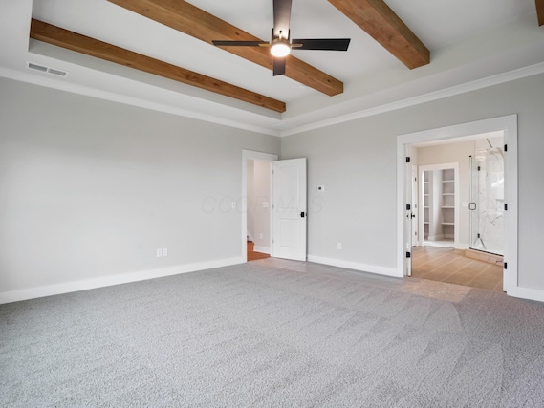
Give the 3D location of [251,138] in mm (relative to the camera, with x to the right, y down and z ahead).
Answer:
(-424, -1359, 5988)

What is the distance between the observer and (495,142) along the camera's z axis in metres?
7.15

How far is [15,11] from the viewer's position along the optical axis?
7.71ft

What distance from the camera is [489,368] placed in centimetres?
212

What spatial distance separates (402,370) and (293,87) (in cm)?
402

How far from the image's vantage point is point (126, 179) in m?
4.28

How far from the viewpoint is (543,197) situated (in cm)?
354

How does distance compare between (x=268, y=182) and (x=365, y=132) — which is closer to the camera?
(x=365, y=132)

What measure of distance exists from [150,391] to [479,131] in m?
4.62

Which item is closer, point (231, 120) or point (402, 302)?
point (402, 302)

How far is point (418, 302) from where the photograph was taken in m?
3.48

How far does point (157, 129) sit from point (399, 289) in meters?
4.31

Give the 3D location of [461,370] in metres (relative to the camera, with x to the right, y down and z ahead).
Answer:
(1.32, 1.16, 2.09)

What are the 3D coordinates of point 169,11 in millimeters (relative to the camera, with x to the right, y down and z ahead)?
(-902, -1688, 2529)

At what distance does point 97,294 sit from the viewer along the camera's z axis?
365 centimetres

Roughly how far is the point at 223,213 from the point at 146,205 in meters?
1.45

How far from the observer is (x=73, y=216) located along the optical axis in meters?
3.78

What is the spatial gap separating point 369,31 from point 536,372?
309 centimetres

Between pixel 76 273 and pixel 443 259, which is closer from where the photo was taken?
pixel 76 273

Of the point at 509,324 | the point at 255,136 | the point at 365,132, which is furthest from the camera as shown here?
the point at 255,136

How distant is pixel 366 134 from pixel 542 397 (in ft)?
13.2

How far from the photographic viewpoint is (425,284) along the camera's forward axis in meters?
4.28

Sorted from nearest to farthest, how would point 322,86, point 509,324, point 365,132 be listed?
1. point 509,324
2. point 322,86
3. point 365,132
